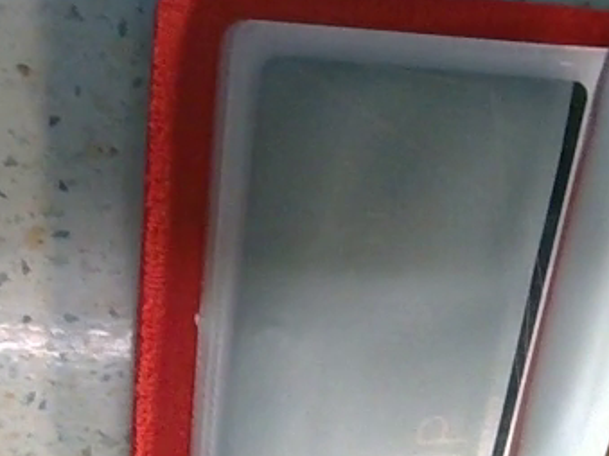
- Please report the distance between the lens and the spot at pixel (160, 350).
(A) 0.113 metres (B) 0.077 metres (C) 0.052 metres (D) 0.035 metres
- (A) 0.113 metres
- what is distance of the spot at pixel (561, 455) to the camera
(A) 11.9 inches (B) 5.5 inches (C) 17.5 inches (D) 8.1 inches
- (B) 5.5 inches
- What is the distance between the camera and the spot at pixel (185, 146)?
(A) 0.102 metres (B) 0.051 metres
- (A) 0.102 metres
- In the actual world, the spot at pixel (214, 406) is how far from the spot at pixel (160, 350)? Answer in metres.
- 0.013 metres
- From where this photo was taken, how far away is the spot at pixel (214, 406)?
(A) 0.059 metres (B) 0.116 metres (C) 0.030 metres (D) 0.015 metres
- (B) 0.116 metres
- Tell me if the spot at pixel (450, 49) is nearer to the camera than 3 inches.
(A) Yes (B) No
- (B) No
